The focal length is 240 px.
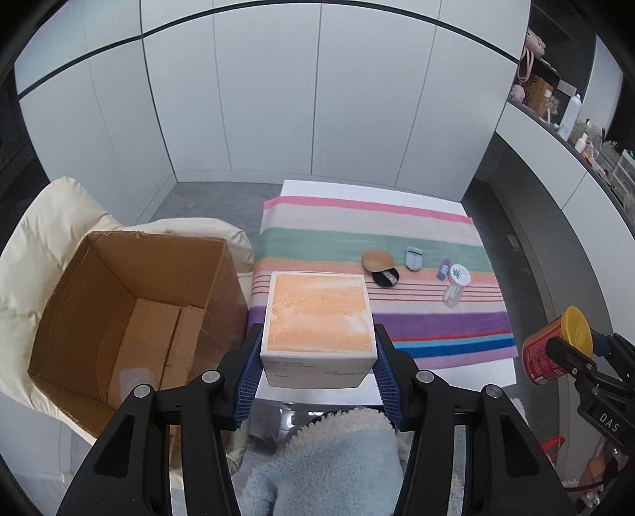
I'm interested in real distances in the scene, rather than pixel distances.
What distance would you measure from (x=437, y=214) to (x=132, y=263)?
72.0cm

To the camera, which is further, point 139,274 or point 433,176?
point 433,176

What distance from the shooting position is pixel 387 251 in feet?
1.690

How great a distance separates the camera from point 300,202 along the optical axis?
588 mm

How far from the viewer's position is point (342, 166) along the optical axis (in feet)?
3.953

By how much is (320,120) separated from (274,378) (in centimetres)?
116.6

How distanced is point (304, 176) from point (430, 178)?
706 mm

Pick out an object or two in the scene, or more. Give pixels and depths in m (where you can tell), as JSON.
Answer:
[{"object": "open cardboard box", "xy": [131, 310], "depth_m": 0.426}, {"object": "cream cushion", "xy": [43, 222]}]

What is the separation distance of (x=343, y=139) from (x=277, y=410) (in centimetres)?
119.0

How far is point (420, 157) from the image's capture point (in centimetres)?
108.1

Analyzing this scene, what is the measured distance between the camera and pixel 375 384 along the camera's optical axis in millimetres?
358

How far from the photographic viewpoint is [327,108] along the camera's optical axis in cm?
94.4

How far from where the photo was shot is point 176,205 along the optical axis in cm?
123.4

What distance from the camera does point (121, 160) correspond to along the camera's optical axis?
0.811 metres

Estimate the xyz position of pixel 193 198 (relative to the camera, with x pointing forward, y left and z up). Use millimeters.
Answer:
(1264, 713, 414)

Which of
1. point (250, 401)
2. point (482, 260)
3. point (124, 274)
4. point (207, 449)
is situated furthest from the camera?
point (482, 260)

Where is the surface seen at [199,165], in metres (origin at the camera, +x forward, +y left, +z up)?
(1.255, 0.697, 0.620)

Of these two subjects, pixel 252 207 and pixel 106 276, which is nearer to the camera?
pixel 106 276
